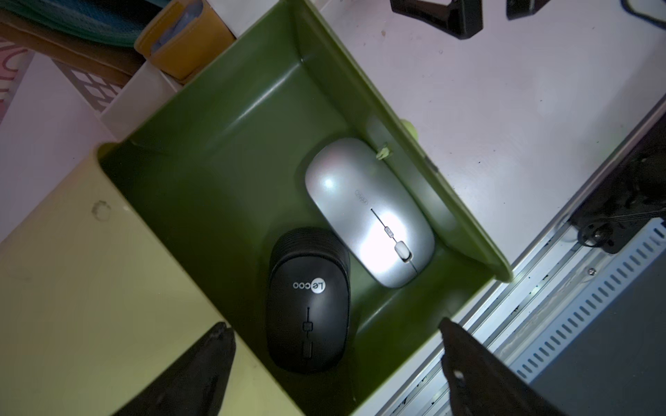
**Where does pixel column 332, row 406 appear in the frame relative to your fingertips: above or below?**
Pixel column 332, row 406 appears below the fingertips in the frame.

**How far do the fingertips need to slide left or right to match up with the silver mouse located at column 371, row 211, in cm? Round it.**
3 cm right or so.

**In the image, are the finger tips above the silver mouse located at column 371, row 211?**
No.

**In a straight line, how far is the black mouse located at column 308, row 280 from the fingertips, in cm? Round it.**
approx 6 cm

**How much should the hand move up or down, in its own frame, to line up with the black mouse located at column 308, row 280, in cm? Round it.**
The gripper should go 2 cm down.

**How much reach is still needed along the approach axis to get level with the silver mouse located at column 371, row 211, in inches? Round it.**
Roughly 3 in.

